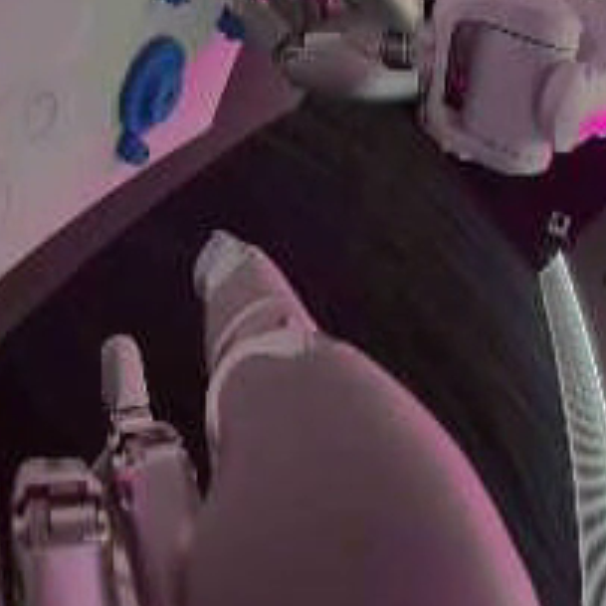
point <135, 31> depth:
22.5cm
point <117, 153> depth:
28.5cm
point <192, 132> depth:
41.5cm
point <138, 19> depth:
22.1cm
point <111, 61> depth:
22.1cm
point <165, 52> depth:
25.5cm
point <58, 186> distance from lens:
23.7cm
